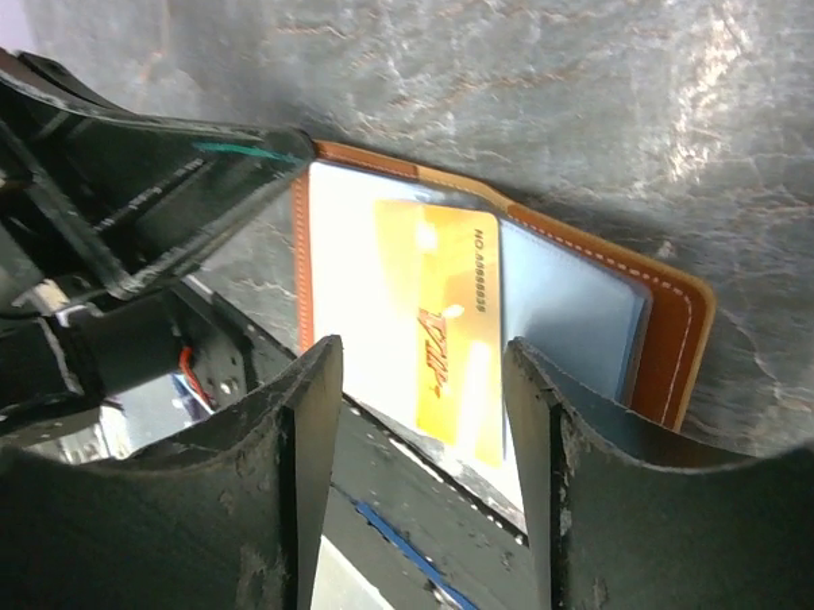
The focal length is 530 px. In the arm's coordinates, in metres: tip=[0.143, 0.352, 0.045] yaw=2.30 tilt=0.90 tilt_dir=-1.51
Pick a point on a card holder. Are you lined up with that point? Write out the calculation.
Card holder: at (682, 298)
Where the gripper would land if lowered straight down: (468, 328)
Error right in the picture ~ 0.057 m
Error up in the picture ~ 0.024 m
Picture right, in the arm's axes = (cos(yaw), sin(yaw)) = (cos(2.30), sin(2.30)) = (-0.666, 0.746)
Picture up, in the arm's axes = (-sin(yaw), cos(yaw)) = (-0.746, -0.666)
Move = error right * picture right + error up * picture up = 0.057 * (-0.666, 0.746) + 0.024 * (-0.746, -0.666) = (-0.056, 0.027) m
Target = tip + move = (0.143, 0.352) + (-0.056, 0.027) = (0.087, 0.379) m
Distance to move = sqrt((-0.056)**2 + 0.027**2) = 0.062 m
Lined up (within 0.02 m)? 0.062 >= 0.02, so no
